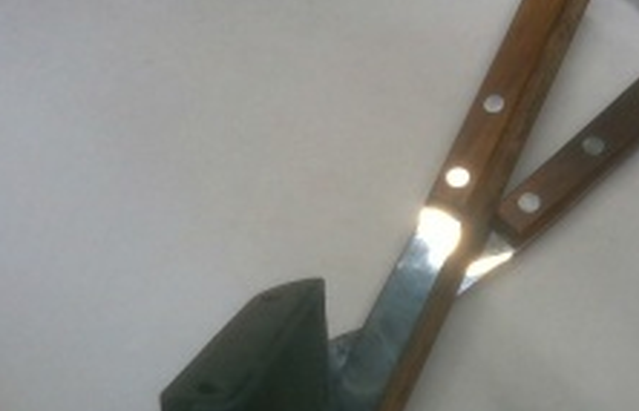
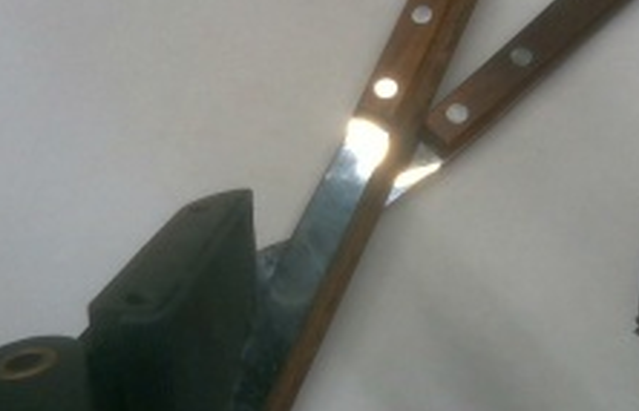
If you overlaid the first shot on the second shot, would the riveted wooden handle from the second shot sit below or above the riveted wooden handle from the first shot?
Above

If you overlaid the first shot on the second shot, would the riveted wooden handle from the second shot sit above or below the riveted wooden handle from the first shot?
Above

